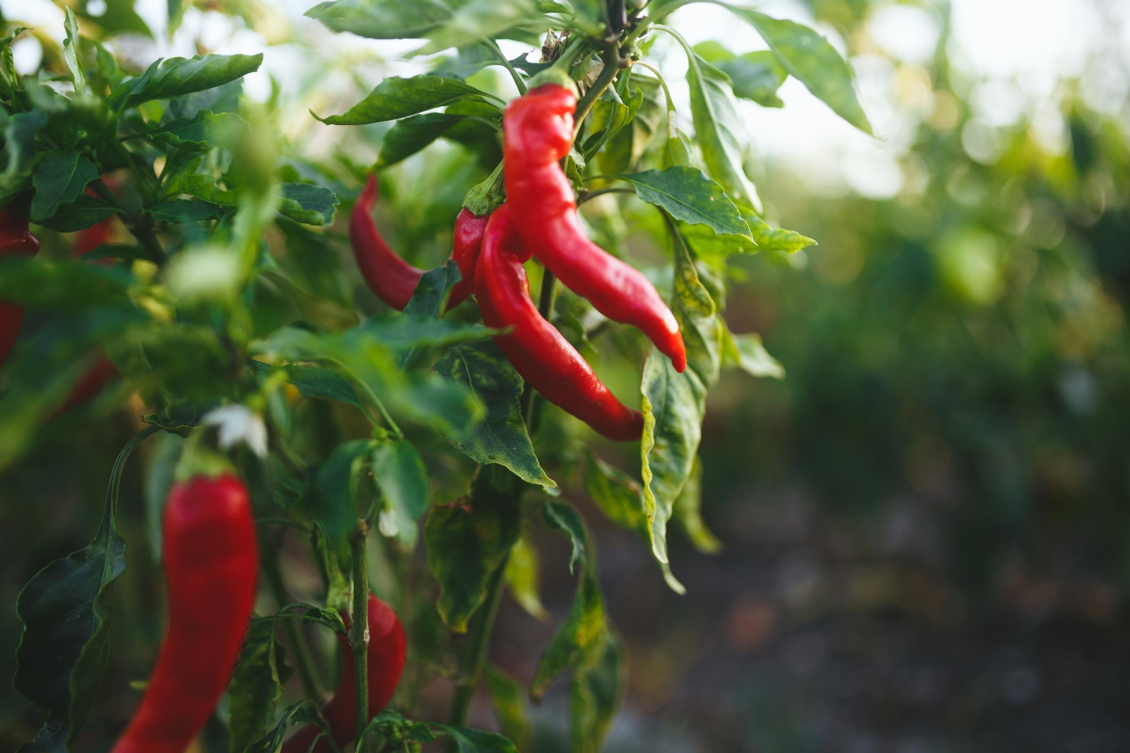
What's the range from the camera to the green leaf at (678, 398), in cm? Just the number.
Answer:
36.6
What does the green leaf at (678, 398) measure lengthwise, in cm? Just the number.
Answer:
14.1
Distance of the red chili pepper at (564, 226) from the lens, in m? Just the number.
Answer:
0.304
